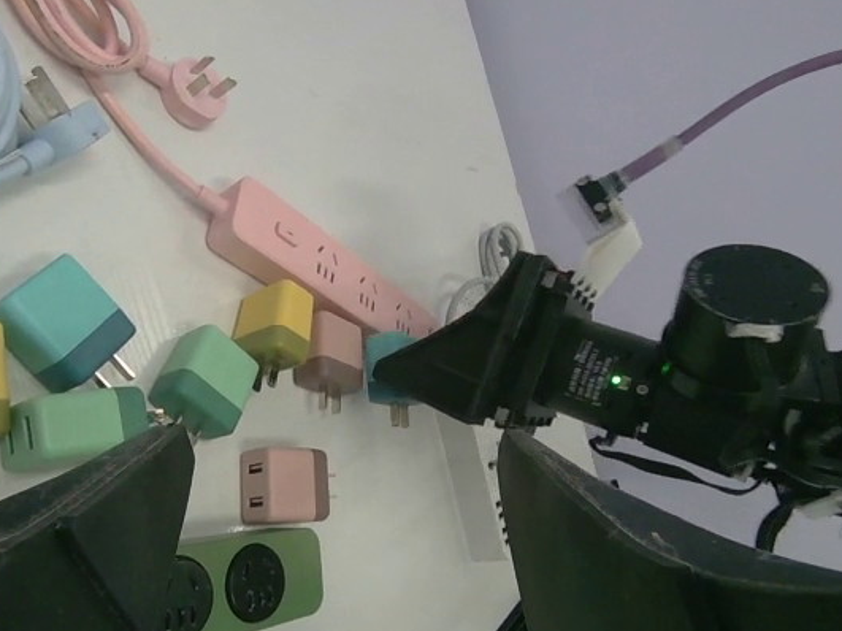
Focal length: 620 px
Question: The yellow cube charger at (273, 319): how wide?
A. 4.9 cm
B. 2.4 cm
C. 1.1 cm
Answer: A

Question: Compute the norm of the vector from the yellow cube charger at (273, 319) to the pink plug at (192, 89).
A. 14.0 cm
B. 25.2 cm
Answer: A

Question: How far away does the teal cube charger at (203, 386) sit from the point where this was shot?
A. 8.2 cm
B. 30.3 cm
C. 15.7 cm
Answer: B

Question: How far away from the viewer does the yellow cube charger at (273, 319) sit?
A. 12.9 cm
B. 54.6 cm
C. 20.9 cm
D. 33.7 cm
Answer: D

